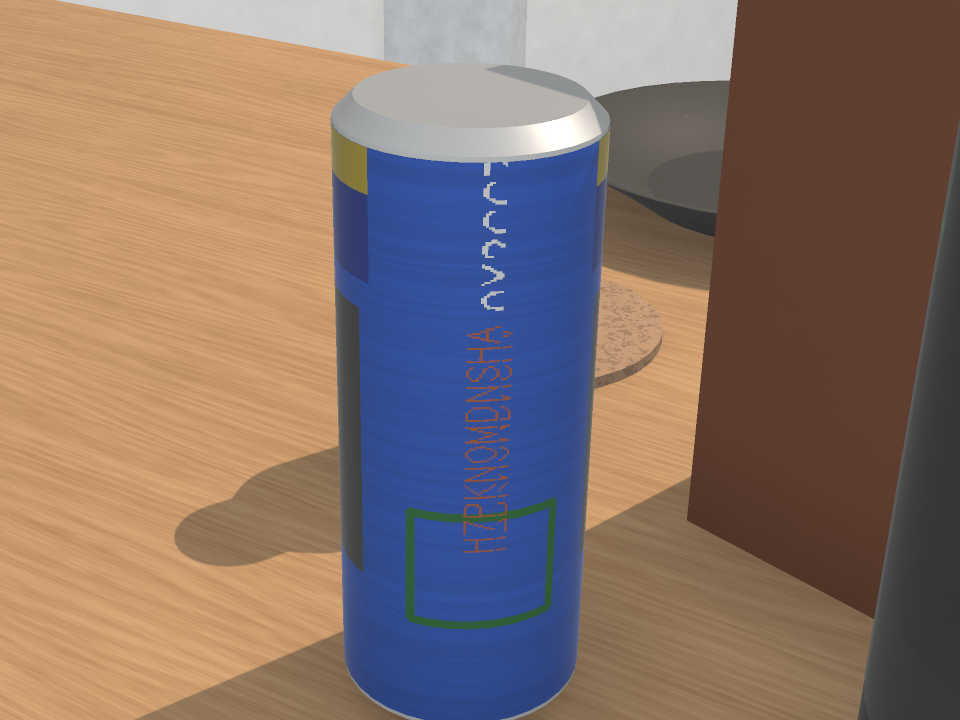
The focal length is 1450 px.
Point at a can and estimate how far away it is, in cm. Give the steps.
Pixel: (465, 381)
Edges: (337, 391), (593, 391)
Size in the image = 593 - 337 = 256 px
Real size ≈ 5.1 cm
Distance from the camera = focal length * real size / size in the image = 1450 * 5.1 / 256 = 28.9 cm
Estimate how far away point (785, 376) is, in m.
0.35
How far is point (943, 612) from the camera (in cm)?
22.7
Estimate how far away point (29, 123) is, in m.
0.70
